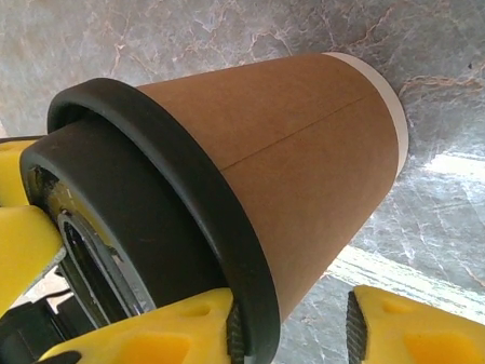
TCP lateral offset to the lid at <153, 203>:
left: 29 millimetres
